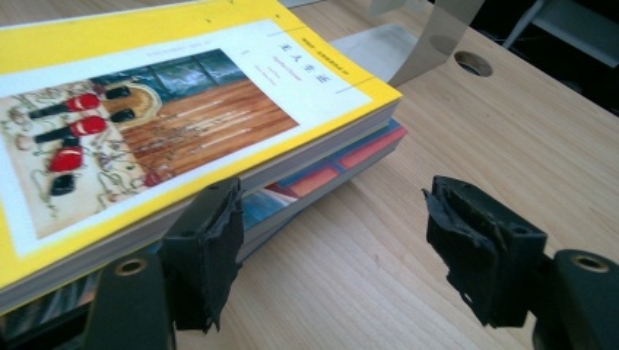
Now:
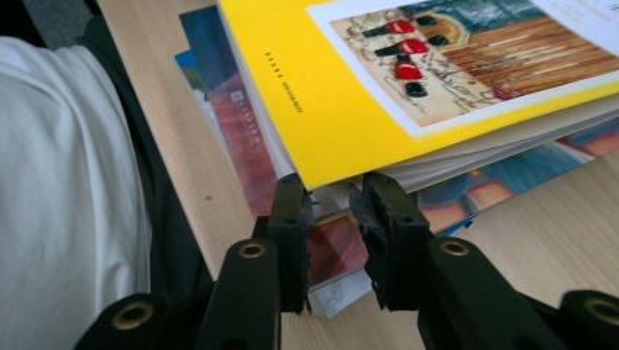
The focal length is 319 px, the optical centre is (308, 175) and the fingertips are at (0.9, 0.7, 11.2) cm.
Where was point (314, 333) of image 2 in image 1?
out of view
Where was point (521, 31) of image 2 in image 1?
[217, 96]
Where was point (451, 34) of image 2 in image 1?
[142, 106]
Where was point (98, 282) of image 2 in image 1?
out of view
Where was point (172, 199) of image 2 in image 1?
out of view
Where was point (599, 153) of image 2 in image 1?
[301, 194]
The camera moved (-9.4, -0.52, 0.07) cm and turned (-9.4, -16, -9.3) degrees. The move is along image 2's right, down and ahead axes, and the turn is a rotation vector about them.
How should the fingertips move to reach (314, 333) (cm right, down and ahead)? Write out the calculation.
Match in image 1: out of view, so can't triangulate
Depth ≈ 15.8 cm
Right of the camera = (x - centre x) * depth / focal length = (314 - 308) * 15.8 / 319 = 0.3 cm
Down from the camera = (y - centre y) * depth / focal length = (333 - 175) * 15.8 / 319 = 7.8 cm
Offset = (right, down, depth) - fingertips = (0.3, 7.8, 15.8) - (0.9, 0.7, 11.2) = (-0.6, 7.1, 4.6) cm
Between the fingers? no
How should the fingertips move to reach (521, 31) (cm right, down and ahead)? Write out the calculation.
Match in image 1: (217, 96)
Lens distortion: small
Without the rotation = (217, 96) rotated by (9.4, 16, 9.3) degrees = (324, 34)
Parallax in x = 324 - 521 = -197 px
Pixels from centre = 324 - 308 = 16 px
Depth = (focal length * move right - pixels from centre * move ahead) / parallax = (319 * (-9.4) - 16 * 0.07) / (-197) = (-2998.6 - 1.12) / (-197) = -2999.72 / (-197) = 15.2 cm
Right of the camera ≈ 10.3 cm
Down from the camera ≈ -7.0 cm
Offset = (right, down, depth) - fingertips = (10.3, -7.0, 15.2) - (0.9, 0.7, 11.2) = (9.4, -7.7, 4.0) cm
Between the fingers? no
